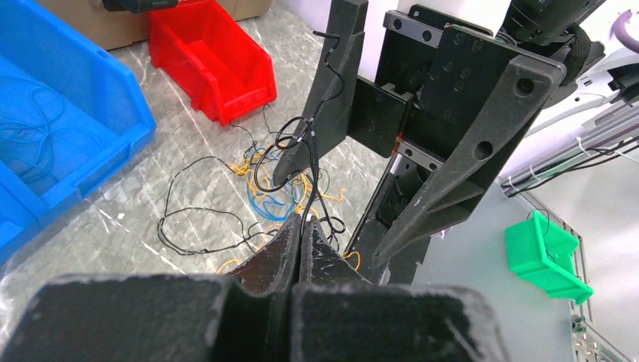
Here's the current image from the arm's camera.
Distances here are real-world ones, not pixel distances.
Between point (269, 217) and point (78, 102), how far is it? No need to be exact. About 27 centimeters apart.
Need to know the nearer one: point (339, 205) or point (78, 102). It looks like point (78, 102) is nearer.
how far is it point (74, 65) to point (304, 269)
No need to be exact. I'd say 40 centimeters.
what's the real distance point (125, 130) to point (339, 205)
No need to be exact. Just about 32 centimeters.
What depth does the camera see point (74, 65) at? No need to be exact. That's 35 centimeters.
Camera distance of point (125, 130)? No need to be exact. I'd estimate 39 centimeters.
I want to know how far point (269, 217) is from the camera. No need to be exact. Point (269, 217) sits about 46 centimeters away.
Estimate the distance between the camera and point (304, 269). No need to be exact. It's 8 centimeters away.
